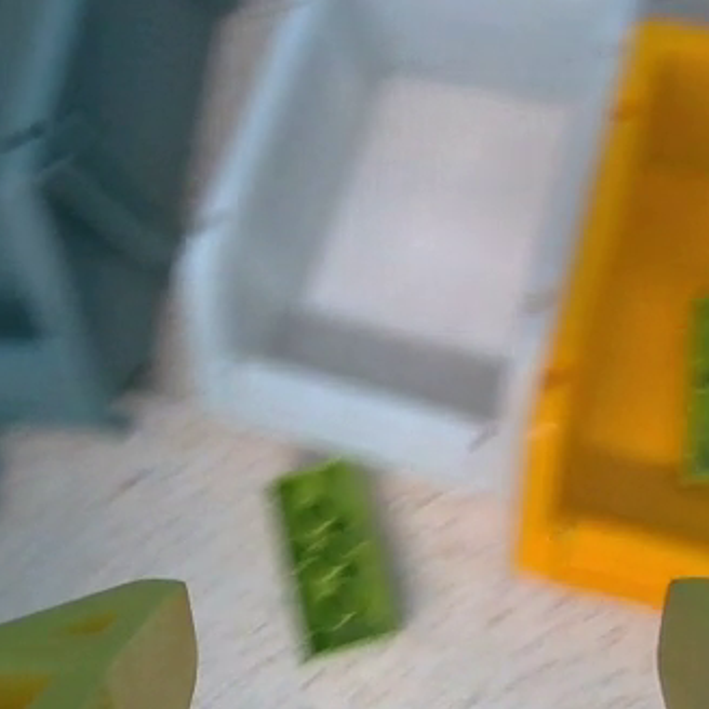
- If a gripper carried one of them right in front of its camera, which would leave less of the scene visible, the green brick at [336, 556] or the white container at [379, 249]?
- The white container
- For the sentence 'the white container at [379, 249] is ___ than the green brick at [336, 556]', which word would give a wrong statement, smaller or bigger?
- Smaller
